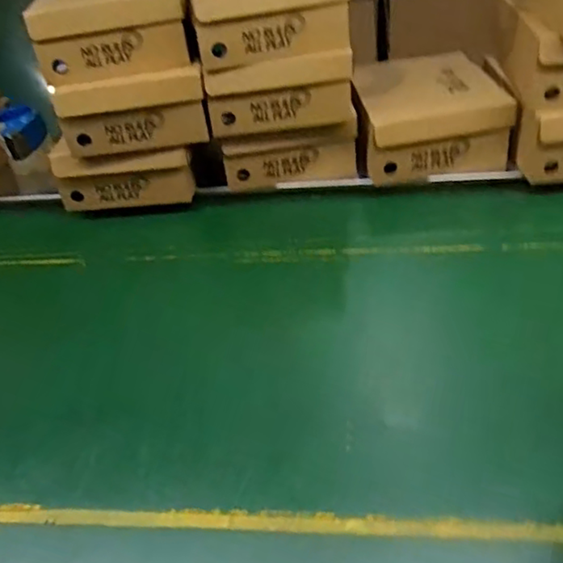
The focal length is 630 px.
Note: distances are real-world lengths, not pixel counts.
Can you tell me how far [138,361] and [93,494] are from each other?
175 millimetres

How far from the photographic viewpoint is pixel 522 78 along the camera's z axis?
3.446 ft

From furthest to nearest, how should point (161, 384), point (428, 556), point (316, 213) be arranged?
point (316, 213) → point (161, 384) → point (428, 556)

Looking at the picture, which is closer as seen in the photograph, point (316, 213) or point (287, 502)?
point (287, 502)

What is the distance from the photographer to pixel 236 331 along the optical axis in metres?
0.873

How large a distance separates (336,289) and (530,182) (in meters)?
0.400

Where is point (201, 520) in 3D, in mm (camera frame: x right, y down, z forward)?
(-81, 240, 649)

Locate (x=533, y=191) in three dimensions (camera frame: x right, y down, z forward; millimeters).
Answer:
(437, -157, 1094)

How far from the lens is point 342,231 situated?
1.046 metres

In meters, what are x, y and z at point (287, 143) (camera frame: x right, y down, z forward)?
(0.010, -0.240, 1.090)

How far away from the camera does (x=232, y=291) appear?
938 millimetres

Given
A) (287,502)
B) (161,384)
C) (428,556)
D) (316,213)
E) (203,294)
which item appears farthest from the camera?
(316,213)

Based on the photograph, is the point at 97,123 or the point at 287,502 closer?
the point at 287,502

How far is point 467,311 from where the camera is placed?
88.6 centimetres

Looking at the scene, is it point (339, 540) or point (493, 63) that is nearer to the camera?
point (339, 540)

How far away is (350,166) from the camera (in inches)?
44.68

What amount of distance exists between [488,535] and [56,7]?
930 mm

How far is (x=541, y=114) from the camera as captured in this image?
0.991 m

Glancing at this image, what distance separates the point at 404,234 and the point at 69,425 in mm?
579

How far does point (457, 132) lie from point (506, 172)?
0.118m

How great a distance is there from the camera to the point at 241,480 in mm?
691

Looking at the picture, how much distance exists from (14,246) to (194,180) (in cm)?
40.3

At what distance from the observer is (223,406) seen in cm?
77.5
